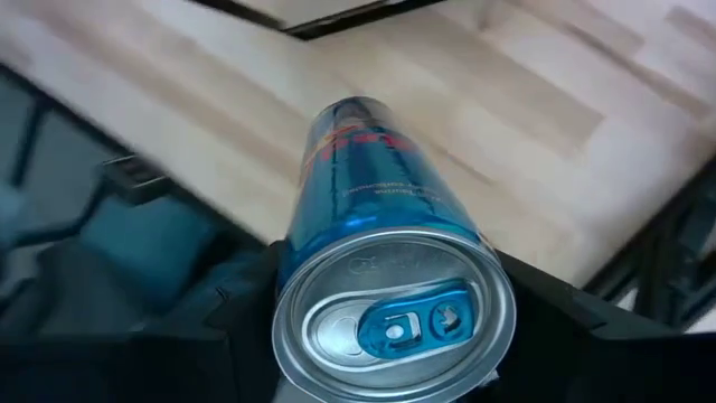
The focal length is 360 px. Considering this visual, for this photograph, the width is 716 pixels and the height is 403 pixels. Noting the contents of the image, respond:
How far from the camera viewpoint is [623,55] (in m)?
0.280

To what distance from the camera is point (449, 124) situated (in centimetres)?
32.3

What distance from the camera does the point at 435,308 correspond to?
7.5cm

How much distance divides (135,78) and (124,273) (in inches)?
9.47

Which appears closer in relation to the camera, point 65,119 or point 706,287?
point 706,287

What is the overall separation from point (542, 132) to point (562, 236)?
0.096m

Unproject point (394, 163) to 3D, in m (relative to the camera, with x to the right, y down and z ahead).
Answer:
(0.010, -0.009, 0.092)

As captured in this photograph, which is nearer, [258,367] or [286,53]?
[258,367]

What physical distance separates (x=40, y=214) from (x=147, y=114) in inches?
8.89

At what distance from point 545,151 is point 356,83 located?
176 mm

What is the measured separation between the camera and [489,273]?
0.074 meters

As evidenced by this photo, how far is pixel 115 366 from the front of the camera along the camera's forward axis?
0.034 metres

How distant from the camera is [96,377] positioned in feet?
0.113

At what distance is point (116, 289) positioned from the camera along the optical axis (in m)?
0.463

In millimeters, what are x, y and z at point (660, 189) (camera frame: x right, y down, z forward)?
(252, -7, 297)

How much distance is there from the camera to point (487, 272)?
0.242 feet

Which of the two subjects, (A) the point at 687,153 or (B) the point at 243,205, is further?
(B) the point at 243,205
